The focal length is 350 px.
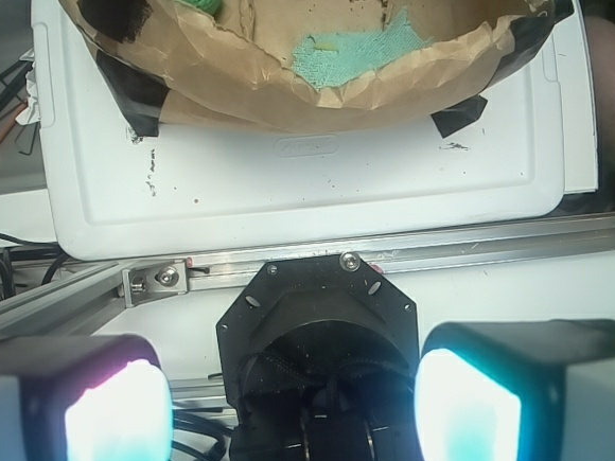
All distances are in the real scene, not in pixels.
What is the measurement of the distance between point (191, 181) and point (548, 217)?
29.7 cm

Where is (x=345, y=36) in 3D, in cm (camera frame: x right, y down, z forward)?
(3.0, -15.4, 27.5)

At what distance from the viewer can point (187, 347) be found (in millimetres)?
263

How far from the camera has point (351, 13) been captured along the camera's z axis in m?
0.277

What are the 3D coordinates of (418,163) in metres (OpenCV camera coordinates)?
(0.089, -0.054, 0.287)

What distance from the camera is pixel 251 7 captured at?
26.7cm

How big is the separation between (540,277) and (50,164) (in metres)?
0.411

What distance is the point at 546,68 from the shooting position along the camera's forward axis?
0.977 ft

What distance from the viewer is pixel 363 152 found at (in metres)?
0.283

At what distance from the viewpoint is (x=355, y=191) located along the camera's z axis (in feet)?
0.921

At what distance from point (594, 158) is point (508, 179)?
0.286ft

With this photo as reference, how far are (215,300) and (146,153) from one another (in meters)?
0.128

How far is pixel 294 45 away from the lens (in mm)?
271

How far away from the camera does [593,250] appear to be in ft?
0.987

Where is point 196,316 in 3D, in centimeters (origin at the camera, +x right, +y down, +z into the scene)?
(-8.6, 6.7, 26.5)

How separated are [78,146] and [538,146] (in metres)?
0.377

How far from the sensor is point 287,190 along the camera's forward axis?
0.903ft

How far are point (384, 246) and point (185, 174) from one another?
0.167 metres
